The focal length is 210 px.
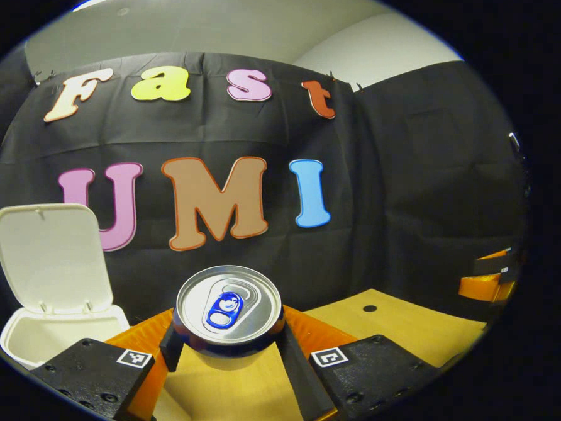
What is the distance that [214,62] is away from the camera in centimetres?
59.1

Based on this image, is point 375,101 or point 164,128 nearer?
point 164,128

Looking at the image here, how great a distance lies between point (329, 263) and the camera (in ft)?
2.364

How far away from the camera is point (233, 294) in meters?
0.103

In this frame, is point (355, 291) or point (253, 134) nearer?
point (253, 134)

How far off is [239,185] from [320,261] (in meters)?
0.420

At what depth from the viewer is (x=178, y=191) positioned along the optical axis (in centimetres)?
50.4

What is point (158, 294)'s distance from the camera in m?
0.471

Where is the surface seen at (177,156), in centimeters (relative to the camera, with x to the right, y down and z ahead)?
(-30.0, -18.8, 51.4)

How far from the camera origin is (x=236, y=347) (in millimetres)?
82

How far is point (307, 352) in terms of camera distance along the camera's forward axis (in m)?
0.076

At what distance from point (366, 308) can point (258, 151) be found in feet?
2.315

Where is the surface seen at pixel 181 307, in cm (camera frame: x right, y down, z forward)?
(-5.3, 6.5, 9.1)

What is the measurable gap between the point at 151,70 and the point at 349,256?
116.7cm

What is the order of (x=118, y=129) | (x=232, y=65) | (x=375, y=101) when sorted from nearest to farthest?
(x=118, y=129) < (x=232, y=65) < (x=375, y=101)

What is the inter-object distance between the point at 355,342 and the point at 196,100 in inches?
30.39

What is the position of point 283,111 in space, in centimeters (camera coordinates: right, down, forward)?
(3.3, -42.7, 68.2)

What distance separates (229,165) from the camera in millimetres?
585

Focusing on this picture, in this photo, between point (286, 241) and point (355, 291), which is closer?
point (286, 241)

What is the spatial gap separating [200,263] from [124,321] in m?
0.367

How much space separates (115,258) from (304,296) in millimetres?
664

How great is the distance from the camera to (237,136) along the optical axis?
1.975 feet

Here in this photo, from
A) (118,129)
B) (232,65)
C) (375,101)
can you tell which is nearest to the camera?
(118,129)
